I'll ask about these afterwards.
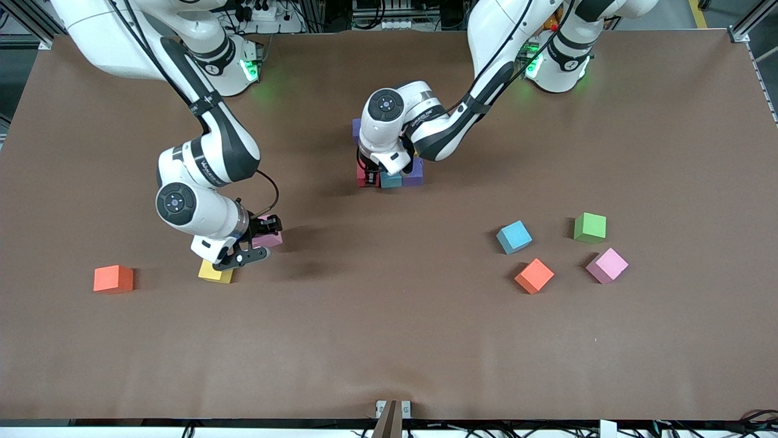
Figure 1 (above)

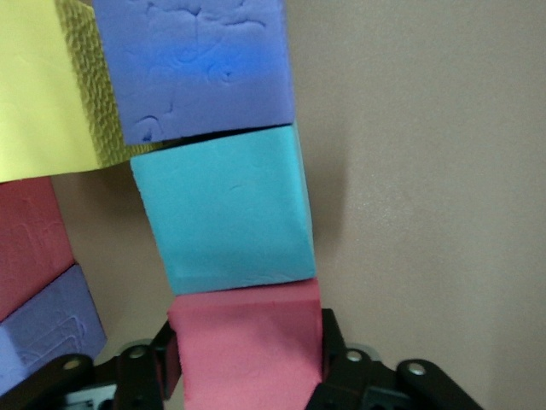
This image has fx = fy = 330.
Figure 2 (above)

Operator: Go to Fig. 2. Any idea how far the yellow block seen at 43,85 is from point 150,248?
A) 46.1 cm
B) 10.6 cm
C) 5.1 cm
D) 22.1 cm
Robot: B)
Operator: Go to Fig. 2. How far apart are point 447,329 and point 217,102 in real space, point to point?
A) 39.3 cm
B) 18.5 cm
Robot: B)
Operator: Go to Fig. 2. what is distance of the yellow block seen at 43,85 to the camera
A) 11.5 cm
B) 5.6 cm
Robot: A)
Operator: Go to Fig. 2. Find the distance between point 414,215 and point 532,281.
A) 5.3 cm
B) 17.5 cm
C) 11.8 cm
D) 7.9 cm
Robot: D)
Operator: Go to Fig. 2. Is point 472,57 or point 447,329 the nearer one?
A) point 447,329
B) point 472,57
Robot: B)
